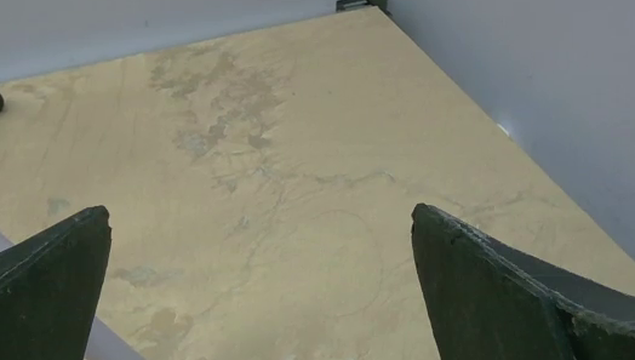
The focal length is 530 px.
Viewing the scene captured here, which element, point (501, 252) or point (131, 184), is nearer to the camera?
point (501, 252)

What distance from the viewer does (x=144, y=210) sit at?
356 millimetres

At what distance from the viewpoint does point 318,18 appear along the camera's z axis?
1.778ft

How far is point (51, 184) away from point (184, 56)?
0.185m

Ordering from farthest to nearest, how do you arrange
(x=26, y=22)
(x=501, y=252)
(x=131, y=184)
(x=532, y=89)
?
(x=26, y=22) → (x=532, y=89) → (x=131, y=184) → (x=501, y=252)

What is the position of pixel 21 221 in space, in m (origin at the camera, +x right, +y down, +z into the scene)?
(-0.205, 0.029, 0.345)

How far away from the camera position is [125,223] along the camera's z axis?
348 mm

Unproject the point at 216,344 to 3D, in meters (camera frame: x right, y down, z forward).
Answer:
(-0.056, 0.091, 0.290)

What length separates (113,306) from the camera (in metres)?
0.303

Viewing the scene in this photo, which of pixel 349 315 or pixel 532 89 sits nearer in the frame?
pixel 349 315

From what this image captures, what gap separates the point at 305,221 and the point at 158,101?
0.182 m

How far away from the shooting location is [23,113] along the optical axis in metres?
0.427

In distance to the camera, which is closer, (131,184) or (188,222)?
(188,222)

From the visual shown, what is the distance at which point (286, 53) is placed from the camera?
495 mm

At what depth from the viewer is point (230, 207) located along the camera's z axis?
360 mm

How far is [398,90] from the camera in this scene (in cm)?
45.7

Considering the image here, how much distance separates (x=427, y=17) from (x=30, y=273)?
18.94 inches

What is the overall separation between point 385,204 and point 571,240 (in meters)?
0.116

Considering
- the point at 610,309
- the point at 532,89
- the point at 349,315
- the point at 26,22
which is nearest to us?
the point at 610,309

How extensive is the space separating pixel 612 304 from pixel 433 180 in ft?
0.989

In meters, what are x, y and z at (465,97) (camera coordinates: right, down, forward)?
(0.122, -0.069, 0.451)

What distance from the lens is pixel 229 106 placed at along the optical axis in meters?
0.439

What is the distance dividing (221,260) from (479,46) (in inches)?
11.06
